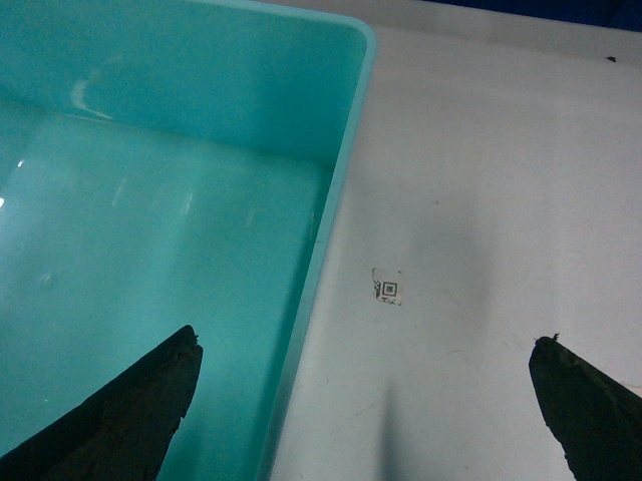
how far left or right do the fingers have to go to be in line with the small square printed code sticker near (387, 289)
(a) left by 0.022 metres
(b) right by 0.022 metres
(b)
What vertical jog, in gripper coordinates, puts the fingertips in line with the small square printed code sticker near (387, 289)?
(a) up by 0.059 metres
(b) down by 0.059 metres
(b)
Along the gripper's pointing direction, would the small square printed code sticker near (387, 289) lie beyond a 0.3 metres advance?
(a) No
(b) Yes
(a)
